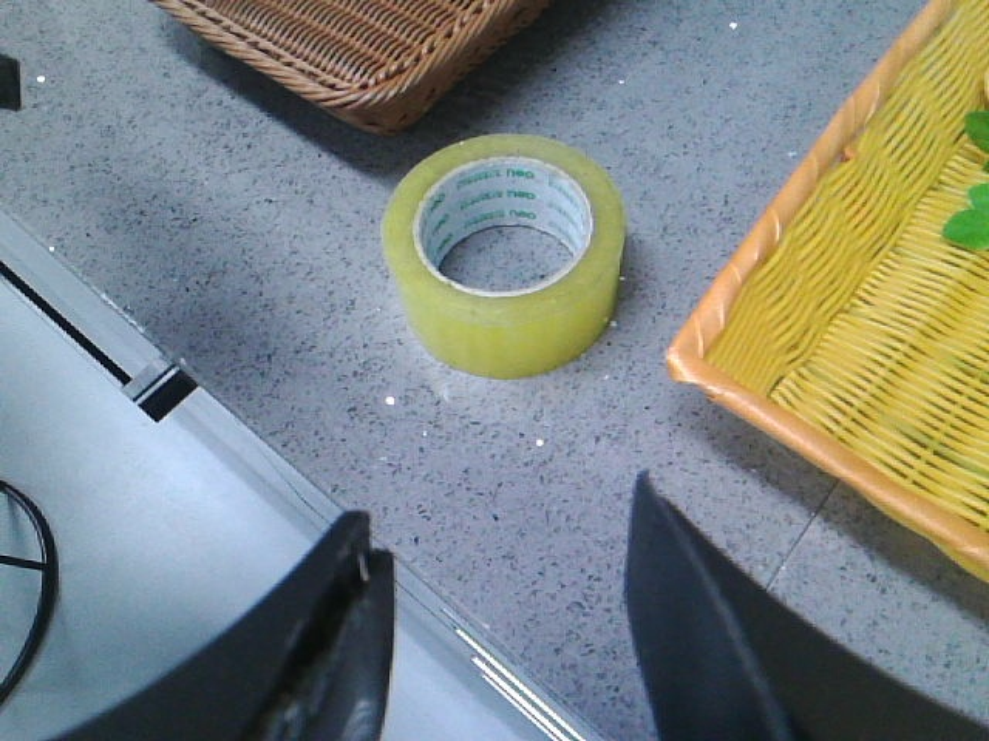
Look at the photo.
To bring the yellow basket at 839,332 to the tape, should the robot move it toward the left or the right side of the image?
Left.
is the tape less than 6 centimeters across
No.
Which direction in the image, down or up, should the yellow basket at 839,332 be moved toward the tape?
Up.
